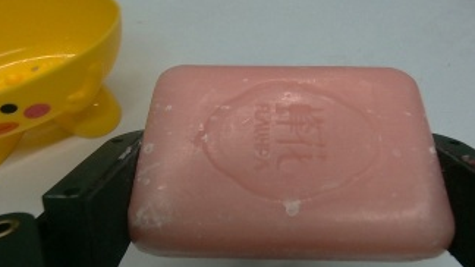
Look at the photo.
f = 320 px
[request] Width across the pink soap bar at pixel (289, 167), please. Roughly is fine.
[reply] 48 mm
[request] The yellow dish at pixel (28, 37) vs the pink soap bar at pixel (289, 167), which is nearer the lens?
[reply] the pink soap bar
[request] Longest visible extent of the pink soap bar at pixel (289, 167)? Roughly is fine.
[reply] 71 mm
